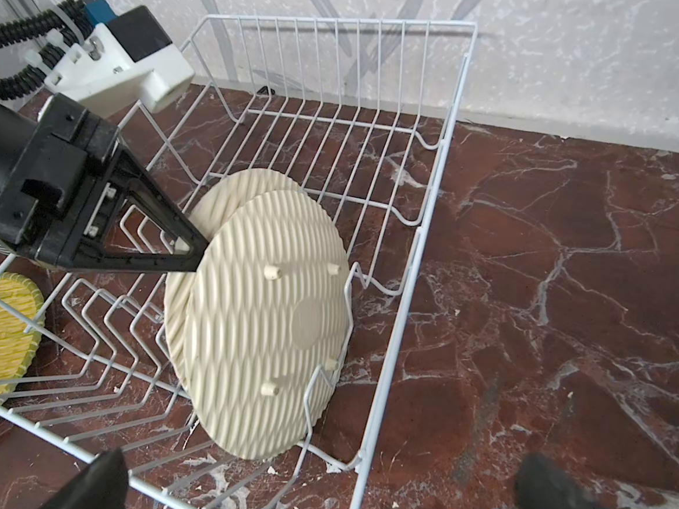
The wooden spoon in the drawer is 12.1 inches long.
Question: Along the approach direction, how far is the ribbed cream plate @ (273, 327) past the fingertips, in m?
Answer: 0.146

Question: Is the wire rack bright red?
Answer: No, the wire rack is white.

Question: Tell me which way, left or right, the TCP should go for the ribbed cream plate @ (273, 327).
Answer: left

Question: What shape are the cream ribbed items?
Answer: They look oval.

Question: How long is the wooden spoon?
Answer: 12.1 inches

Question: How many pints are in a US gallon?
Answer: 8 pints

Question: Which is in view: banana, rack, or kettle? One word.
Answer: Rack

